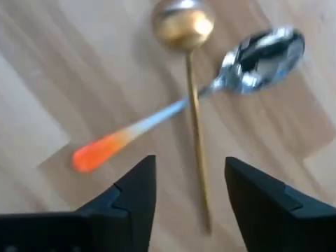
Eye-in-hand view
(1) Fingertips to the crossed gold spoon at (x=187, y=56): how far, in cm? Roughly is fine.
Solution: 8 cm
